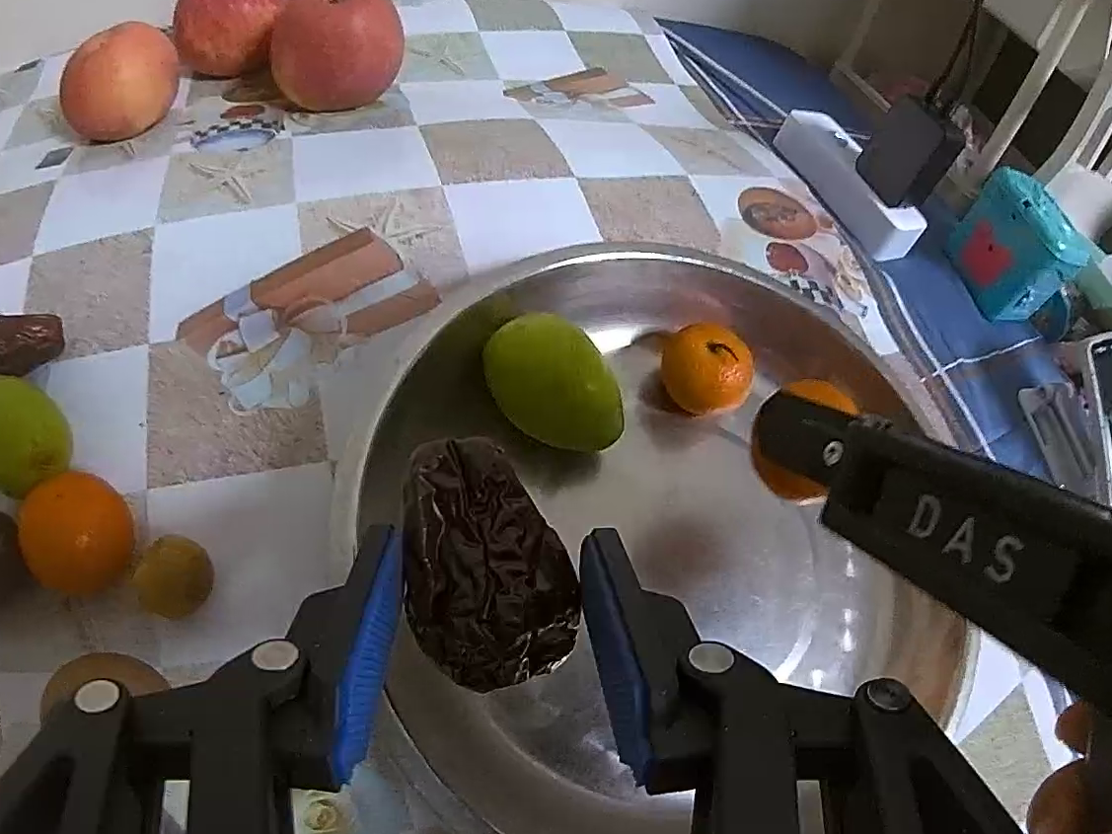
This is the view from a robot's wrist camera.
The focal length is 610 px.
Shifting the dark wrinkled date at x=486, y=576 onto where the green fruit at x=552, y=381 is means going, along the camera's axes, 2 centimeters to the right, 4 centimeters up and 8 centimeters forward.
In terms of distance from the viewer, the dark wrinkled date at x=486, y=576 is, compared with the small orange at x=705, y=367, closer.
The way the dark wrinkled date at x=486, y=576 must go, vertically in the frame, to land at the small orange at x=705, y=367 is up.
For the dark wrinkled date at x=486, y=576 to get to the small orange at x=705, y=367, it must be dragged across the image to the right.
